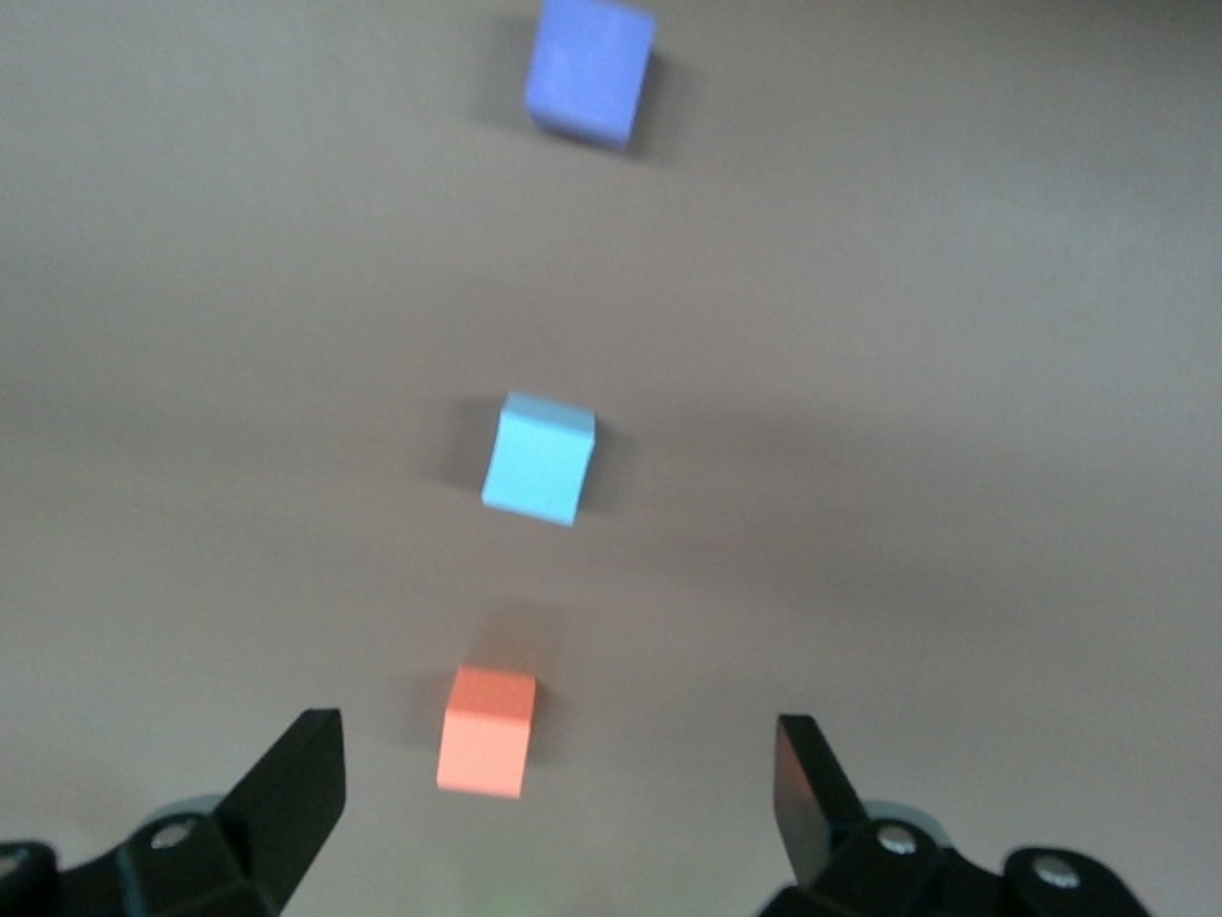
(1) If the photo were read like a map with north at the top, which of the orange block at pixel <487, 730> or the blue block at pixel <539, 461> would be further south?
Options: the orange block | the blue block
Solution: the orange block
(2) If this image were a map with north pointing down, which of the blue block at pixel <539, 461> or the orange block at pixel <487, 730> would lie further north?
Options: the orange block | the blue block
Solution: the orange block
